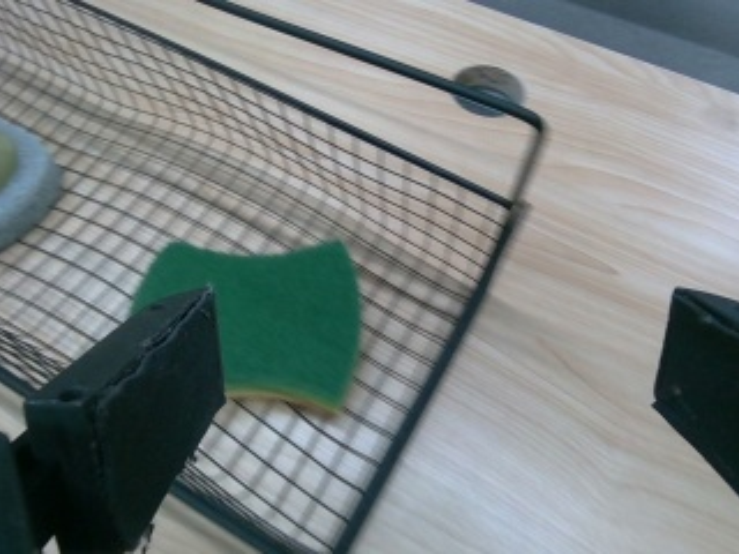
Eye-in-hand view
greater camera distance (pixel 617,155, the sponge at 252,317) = pixel 617,155
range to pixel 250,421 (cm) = 22.5
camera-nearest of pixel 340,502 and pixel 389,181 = pixel 340,502
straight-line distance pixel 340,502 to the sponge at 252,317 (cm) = 9.4
